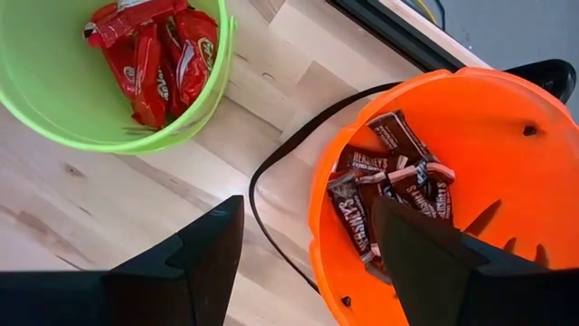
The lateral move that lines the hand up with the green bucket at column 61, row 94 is 17 centimetres to the left.
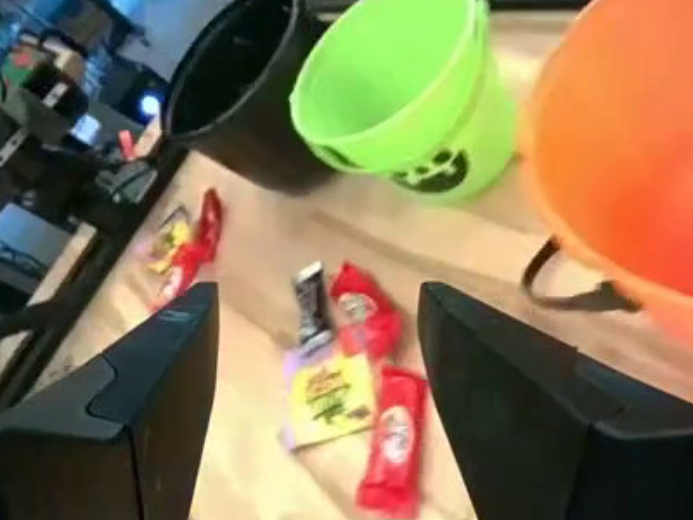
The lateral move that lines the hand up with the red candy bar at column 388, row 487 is 5 centimetres to the right.
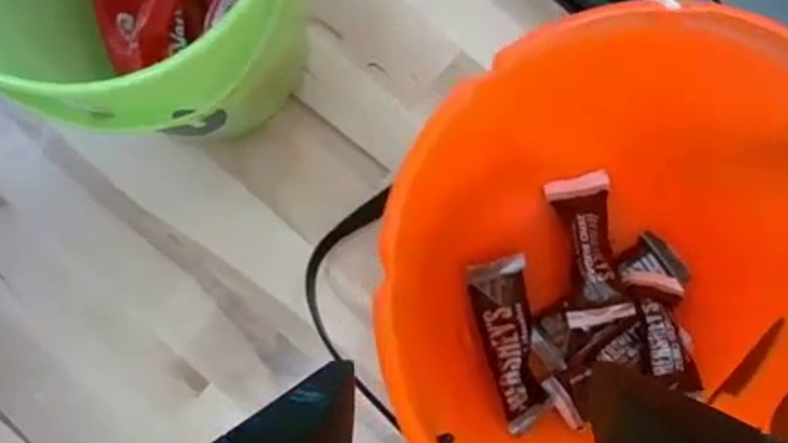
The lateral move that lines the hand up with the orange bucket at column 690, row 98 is 8 centimetres to the right.
